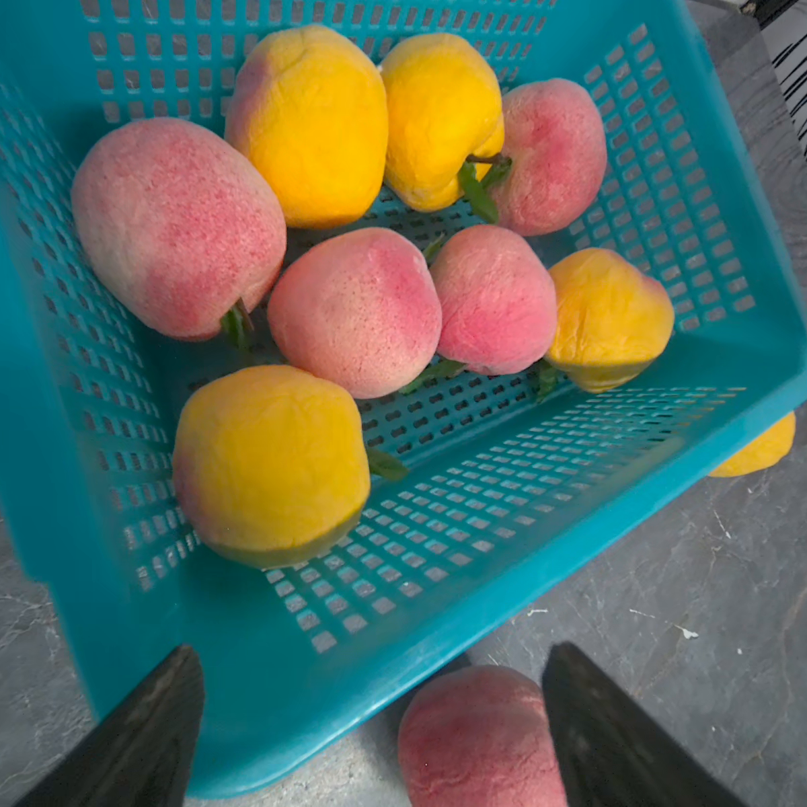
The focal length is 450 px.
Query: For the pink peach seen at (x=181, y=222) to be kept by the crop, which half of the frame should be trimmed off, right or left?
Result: right
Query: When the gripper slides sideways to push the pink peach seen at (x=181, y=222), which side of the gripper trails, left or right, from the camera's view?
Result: right
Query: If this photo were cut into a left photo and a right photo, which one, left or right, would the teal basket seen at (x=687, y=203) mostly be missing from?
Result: left
